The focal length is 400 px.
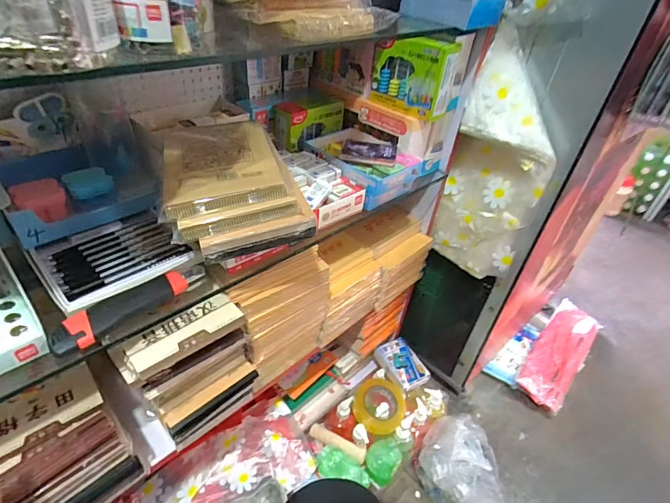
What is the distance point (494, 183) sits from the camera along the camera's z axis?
75.2cm

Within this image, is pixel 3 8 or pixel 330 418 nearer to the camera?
pixel 3 8

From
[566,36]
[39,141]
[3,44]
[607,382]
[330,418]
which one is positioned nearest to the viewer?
[3,44]

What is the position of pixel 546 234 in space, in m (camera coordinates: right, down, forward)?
(0.462, -0.039, 0.888)

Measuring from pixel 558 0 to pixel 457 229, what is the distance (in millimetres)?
401

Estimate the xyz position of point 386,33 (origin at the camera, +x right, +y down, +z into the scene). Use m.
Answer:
(0.080, -0.338, 0.620)

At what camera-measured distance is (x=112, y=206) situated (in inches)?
20.59

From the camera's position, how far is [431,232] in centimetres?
86.9

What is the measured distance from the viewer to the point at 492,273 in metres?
0.81

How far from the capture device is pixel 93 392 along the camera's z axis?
48.6cm

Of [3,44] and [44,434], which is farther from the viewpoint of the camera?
[44,434]

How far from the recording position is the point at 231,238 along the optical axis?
1.418 feet

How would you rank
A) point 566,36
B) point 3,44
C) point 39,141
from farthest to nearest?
point 566,36
point 39,141
point 3,44

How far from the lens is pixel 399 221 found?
0.85m

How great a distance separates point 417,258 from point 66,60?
69.7 centimetres

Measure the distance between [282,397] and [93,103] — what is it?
65.6 centimetres

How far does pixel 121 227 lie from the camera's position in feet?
1.70

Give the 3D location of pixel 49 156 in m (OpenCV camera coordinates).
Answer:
(-0.393, -0.131, 0.538)

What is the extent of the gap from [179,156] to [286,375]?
0.57 meters

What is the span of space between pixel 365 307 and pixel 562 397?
2.395ft

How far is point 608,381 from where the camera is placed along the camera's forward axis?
129.8cm

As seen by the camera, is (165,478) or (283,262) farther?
(165,478)

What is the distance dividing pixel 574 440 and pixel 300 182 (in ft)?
3.39
